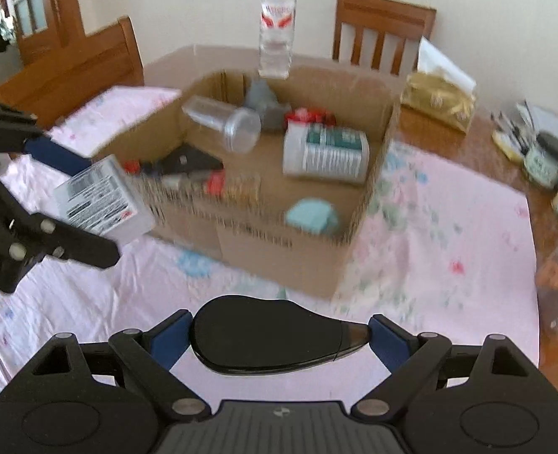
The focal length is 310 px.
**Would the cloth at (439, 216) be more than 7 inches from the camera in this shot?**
yes

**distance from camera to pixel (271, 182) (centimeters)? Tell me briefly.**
From the viewpoint of this photo, pixel (271, 182) is 31.9 centimeters away.

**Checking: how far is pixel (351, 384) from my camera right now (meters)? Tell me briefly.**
Pixel (351, 384) lies at roughly 0.202 meters from the camera.

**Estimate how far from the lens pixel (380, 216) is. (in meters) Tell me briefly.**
The z-distance from the camera to pixel (380, 216) is 0.313 meters.

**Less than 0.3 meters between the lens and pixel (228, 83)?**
no

